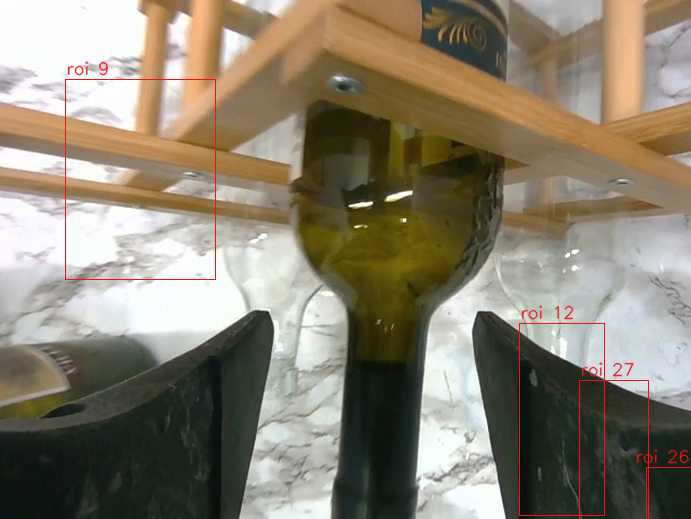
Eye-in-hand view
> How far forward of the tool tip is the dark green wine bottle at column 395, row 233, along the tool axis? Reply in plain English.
15mm.
